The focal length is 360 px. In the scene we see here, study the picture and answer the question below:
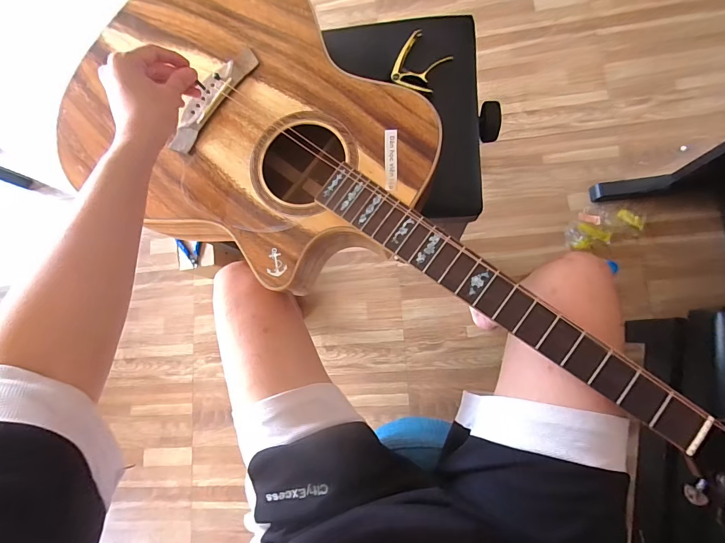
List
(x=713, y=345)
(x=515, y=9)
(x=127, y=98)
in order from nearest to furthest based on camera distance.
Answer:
1. (x=127, y=98)
2. (x=713, y=345)
3. (x=515, y=9)

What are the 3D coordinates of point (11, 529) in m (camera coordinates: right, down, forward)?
(-0.177, 0.131, 0.183)

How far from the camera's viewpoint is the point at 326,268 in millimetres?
973

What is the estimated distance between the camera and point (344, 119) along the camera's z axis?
442 mm

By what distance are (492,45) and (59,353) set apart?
121.2 cm

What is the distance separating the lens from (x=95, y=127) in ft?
1.582

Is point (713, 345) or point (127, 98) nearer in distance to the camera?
point (127, 98)

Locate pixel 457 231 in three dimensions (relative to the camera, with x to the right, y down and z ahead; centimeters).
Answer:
(17.4, -7.4, 66.5)

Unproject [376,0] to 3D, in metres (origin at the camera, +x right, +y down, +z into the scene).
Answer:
(0.042, -0.803, 1.071)

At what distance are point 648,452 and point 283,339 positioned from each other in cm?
55.2

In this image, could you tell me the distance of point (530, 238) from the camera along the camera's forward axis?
0.955 m

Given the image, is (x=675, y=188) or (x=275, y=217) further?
(x=675, y=188)

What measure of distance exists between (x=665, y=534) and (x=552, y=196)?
28.30 inches

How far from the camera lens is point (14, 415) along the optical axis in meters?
0.221

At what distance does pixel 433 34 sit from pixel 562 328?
1.542 feet

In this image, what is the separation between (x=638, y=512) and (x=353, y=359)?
0.617 metres

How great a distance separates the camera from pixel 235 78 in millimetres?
462

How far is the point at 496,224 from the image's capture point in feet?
3.295

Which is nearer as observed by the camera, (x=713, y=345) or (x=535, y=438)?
(x=535, y=438)

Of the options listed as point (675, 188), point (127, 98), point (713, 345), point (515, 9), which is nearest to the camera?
point (127, 98)

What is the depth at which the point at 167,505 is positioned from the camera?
0.974 metres

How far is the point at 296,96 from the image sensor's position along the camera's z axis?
0.455m

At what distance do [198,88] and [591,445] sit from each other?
61.0 cm
